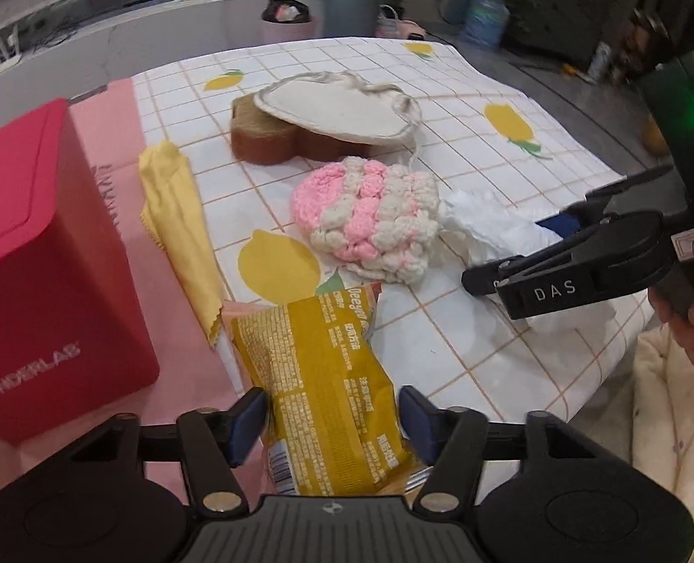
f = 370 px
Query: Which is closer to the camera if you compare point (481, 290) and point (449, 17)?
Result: point (481, 290)
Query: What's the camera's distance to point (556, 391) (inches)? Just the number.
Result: 8.0
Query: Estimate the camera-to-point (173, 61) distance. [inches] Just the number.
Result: 49.3
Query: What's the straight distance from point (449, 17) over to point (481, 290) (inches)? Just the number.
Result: 101.9
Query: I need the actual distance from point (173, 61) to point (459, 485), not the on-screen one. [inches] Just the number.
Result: 67.5
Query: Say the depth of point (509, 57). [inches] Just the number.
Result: 80.6
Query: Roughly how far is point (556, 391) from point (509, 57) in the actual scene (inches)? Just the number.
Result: 104.6
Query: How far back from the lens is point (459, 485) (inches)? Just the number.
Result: 2.5
